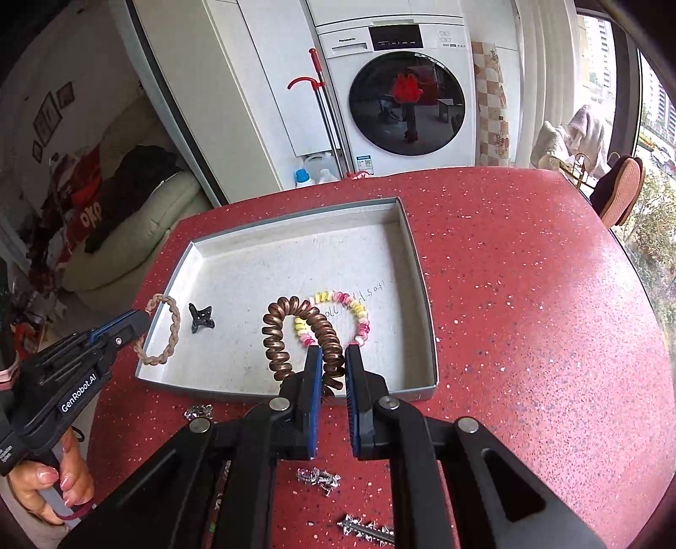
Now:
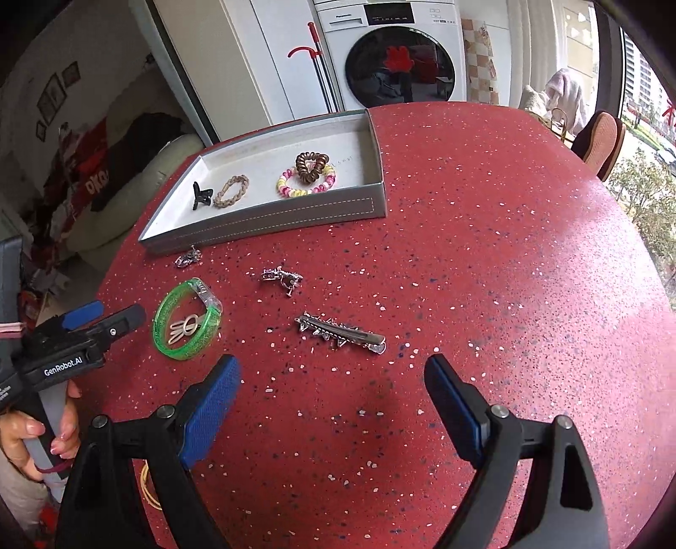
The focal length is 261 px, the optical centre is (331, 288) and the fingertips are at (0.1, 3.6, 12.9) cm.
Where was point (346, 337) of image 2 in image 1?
[388, 541]
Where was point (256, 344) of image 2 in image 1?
[298, 533]
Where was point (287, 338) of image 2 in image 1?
[329, 533]
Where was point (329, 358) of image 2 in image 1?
out of view
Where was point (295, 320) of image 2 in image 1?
[336, 521]
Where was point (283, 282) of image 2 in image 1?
[321, 485]
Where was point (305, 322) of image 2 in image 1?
[348, 527]
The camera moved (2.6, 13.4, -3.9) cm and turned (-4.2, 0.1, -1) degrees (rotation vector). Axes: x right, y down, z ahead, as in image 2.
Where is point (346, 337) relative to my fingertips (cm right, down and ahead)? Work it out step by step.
Match in image 1: (388, 541)
Lens distortion: too large to triangulate
Estimated depth ≈ 15.9 cm
Right of the camera = (x − centre x) × depth ÷ focal length = (346 − 331) × 15.9 ÷ 261 = 0.9 cm
Down from the camera = (y − centre y) × depth ÷ focal length = (337 − 288) × 15.9 ÷ 261 = 3.0 cm
Offset = (right, down, depth) − fingertips = (0.9, 3.0, 15.9) − (0.1, 3.6, 12.9) = (0.8, -0.6, 3.0) cm
Is that point where the fingertips would close? no
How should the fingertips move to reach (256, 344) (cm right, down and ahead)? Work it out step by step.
Match in image 1: (298, 533)
Lens distortion: too large to triangulate
Estimated depth ≈ 18.0 cm
Right of the camera ≈ -5.4 cm
Down from the camera ≈ 4.1 cm
Offset = (right, down, depth) − fingertips = (-5.4, 4.1, 18.0) − (0.1, 3.6, 12.9) = (-5.5, 0.5, 5.1) cm
Is that point where the fingertips would close? no
